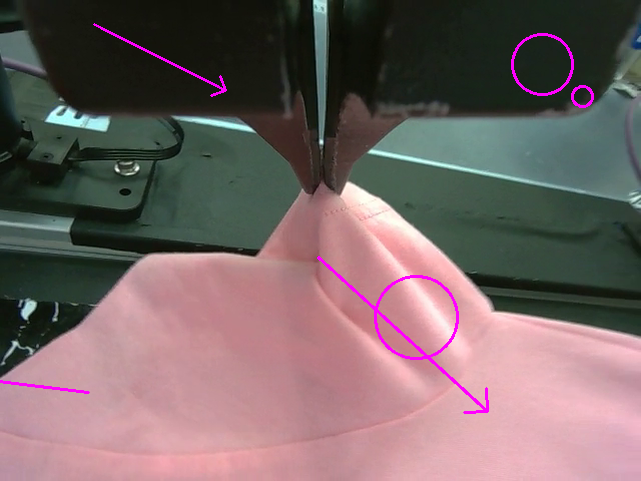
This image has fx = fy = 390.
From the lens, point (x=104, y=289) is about 19.6 centimeters away.
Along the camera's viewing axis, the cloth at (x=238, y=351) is 18.2 centimeters out.
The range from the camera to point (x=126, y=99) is 3.3 centimeters.
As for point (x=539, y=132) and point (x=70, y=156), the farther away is point (x=539, y=132).
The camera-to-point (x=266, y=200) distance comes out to 26.3 centimeters.
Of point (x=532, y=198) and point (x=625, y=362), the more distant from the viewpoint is point (x=532, y=198).
